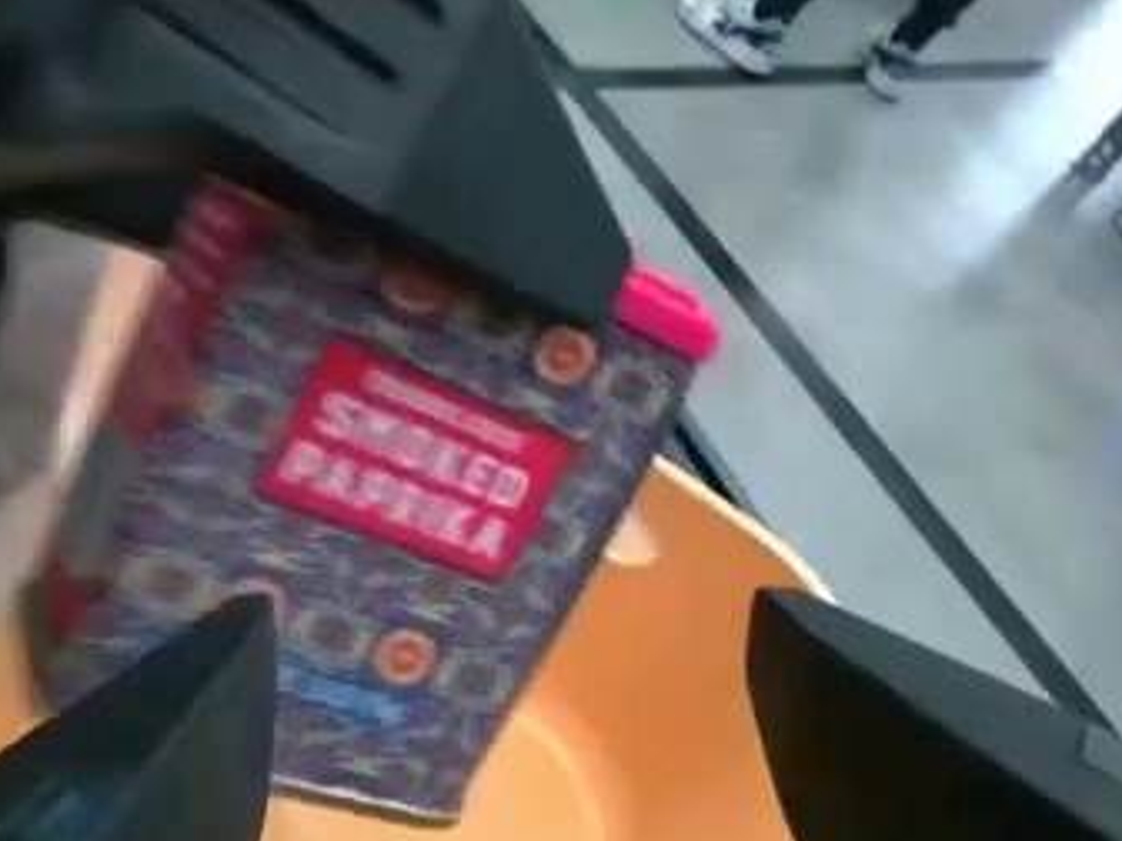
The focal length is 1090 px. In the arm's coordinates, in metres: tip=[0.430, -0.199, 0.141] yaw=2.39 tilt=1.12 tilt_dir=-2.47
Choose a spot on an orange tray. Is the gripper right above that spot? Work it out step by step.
Orange tray: at (609, 832)
Where the gripper would land: (389, 830)
Offset right in the image ~ 0.077 m
Offset up in the image ~ 0.045 m
Image right, in the arm's axes = (cos(yaw), sin(yaw)) = (cos(2.39), sin(2.39)) = (-0.731, 0.683)
Image up, in the arm's axes = (-sin(yaw), cos(yaw)) = (-0.683, -0.731)
Move = offset right * image right + offset up * image up = 0.077 * (-0.731, 0.683) + 0.045 * (-0.683, -0.731) = (-0.087, 0.020) m
Goal = tip + move = (0.430, -0.199) + (-0.087, 0.020) = (0.343, -0.179) m
Distance to move = sqrt((-0.087)**2 + 0.020**2) = 0.089 m
Lined up (within 0.02 m)? 0.089 >= 0.02, so no
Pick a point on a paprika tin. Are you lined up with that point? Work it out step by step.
Paprika tin: at (379, 498)
Where the gripper would land: (389, 830)
Offset right in the image ~ -0.012 m
Offset up in the image ~ 0.024 m
Image right, in the arm's axes = (cos(yaw), sin(yaw)) = (cos(2.39), sin(2.39)) = (-0.731, 0.683)
Image up, in the arm's axes = (-sin(yaw), cos(yaw)) = (-0.683, -0.731)
Move = offset right * image right + offset up * image up = -0.012 * (-0.731, 0.683) + 0.024 * (-0.683, -0.731) = (-0.008, -0.026) m
Goal = tip + move = (0.430, -0.199) + (-0.008, -0.026) = (0.422, -0.225) m
Distance to move = sqrt((-0.008)**2 + (-0.026)**2) = 0.027 m
Lined up (within 0.02 m)? 0.027 >= 0.02, so no
